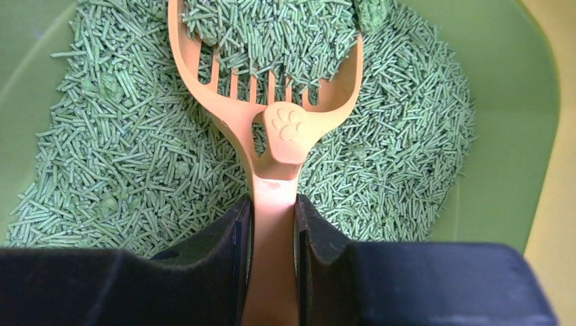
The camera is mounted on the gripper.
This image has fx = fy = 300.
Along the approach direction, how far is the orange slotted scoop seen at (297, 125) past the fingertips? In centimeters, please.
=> Around 0.9 cm to go.
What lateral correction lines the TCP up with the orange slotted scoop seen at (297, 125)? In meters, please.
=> 0.012 m to the right, more or less.
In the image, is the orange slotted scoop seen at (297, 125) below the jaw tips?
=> No.
